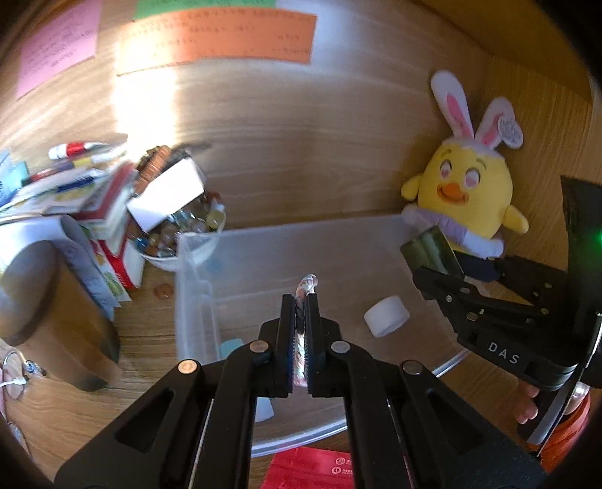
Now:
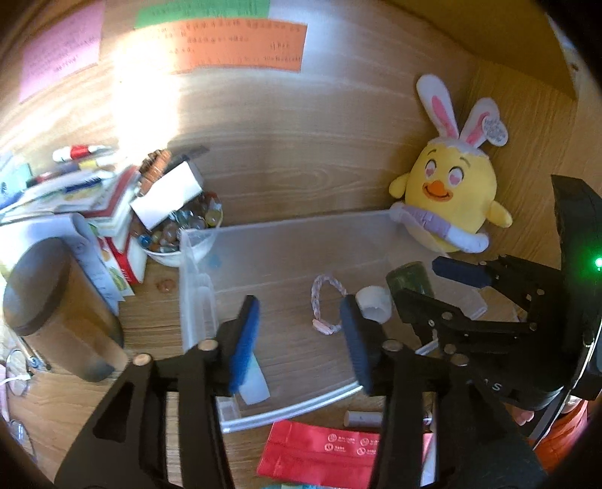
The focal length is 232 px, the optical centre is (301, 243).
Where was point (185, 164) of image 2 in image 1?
[184, 161]
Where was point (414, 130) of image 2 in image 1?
[427, 129]
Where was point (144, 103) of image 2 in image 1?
[143, 97]
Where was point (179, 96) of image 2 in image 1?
[181, 89]
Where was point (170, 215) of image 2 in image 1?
[169, 216]
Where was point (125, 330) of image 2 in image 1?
[121, 338]
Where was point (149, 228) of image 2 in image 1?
[145, 230]
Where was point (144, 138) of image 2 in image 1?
[144, 134]
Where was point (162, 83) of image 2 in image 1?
[162, 76]
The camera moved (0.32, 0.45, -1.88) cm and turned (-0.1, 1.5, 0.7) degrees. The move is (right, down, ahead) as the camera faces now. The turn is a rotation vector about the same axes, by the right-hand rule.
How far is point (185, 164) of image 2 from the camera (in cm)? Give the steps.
Same point in image 1: (184, 161)
Lens distortion: too large to triangulate
Depth by eye ≈ 18.8 cm
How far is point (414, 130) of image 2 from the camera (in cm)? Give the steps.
Same point in image 1: (427, 129)
Lens distortion: too large to triangulate
Depth by eye ≈ 31.5 cm
